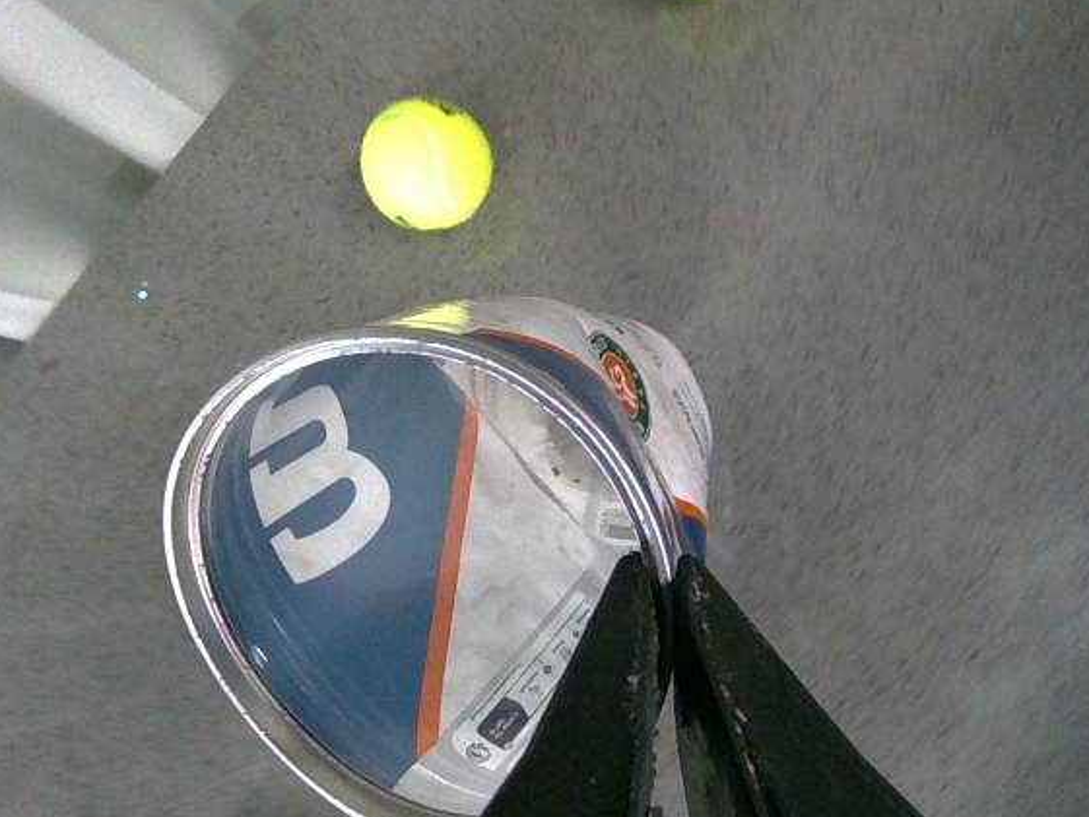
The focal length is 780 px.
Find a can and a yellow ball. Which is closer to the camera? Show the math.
Can: at (408, 501), depth: about 14.8 cm
Yellow ball: at (424, 160), depth: about 38.6 cm
Depths: 14.8 < 38.6
Answer: can
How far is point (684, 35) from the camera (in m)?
0.43
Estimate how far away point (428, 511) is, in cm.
14.9
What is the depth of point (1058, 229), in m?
0.37
